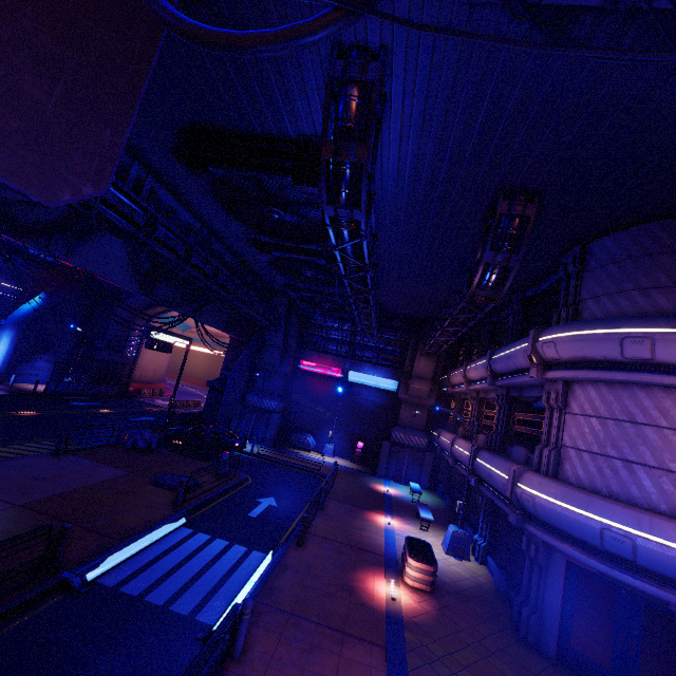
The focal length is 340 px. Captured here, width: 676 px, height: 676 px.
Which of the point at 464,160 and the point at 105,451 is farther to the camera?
the point at 105,451

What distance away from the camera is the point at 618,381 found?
9.13 metres

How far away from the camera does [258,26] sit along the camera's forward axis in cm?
705

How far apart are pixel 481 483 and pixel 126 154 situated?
776 inches

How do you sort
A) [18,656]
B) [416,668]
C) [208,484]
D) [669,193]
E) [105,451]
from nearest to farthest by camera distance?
1. [18,656]
2. [416,668]
3. [669,193]
4. [208,484]
5. [105,451]

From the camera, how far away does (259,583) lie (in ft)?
31.5

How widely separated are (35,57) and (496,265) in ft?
36.2

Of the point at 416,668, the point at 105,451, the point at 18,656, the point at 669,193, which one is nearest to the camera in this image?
the point at 18,656

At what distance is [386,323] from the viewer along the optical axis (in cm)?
2831

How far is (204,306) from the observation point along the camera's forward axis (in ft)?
78.5

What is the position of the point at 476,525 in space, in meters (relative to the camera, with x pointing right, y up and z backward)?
(7.04, -9.51, -17.14)

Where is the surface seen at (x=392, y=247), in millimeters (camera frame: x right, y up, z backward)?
(2508, 4164, -15586)

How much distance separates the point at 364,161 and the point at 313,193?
11.3 ft

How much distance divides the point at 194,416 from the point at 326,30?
3259 cm

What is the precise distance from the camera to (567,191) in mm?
9617

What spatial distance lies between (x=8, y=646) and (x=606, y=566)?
41.3 feet

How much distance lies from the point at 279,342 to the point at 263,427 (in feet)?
23.7

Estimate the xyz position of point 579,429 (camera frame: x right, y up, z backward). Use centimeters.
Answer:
(710, -269, -994)

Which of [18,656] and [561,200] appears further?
[561,200]

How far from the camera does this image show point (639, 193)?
9086 millimetres

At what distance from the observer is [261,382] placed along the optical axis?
2989 centimetres

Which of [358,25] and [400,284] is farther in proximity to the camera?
[400,284]

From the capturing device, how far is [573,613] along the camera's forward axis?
9.21 metres
